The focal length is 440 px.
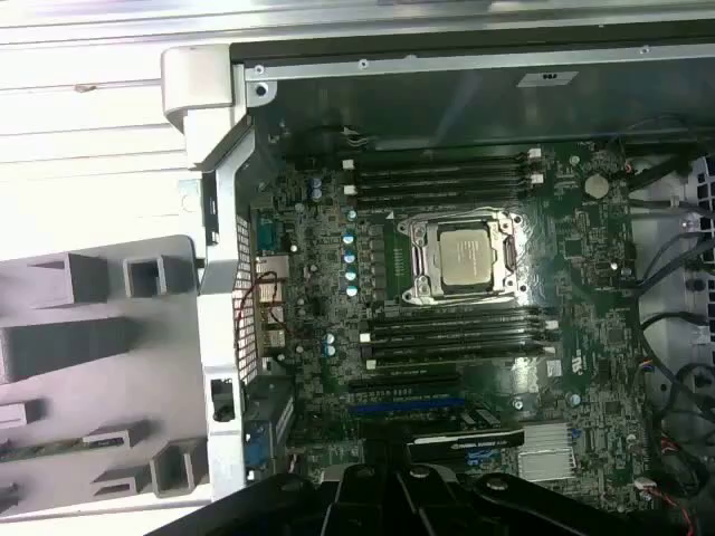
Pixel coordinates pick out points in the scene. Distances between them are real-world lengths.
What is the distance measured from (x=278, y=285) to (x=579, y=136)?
27.0 centimetres

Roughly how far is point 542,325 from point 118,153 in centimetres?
37.8

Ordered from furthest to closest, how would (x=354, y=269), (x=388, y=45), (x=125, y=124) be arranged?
(x=125, y=124) → (x=354, y=269) → (x=388, y=45)

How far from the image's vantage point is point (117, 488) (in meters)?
0.343

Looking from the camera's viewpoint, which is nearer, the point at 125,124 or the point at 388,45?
the point at 388,45

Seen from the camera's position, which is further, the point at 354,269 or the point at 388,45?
the point at 354,269

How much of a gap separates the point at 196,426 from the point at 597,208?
375mm

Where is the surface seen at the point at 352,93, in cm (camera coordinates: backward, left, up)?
(-23.8, 0.2, 9.8)

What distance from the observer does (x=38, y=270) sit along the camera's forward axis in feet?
1.186

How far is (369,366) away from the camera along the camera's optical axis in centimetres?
33.4

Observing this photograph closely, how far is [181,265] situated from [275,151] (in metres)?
0.137

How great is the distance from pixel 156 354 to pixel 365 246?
19.3 centimetres

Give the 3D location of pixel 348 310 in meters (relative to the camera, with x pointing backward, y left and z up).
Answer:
(-0.355, 0.006, -0.029)

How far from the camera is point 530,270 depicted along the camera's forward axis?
14.11 inches

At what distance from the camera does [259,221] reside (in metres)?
0.346

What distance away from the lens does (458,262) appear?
0.351m

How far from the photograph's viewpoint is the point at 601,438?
1.168 ft

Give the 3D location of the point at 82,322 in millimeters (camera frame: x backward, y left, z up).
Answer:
(-307, 192, -33)

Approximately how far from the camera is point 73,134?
374 mm

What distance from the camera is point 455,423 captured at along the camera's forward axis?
0.985ft

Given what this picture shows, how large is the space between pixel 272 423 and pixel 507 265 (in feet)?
0.717

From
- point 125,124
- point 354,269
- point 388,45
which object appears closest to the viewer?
point 388,45

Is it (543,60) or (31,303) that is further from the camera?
(31,303)
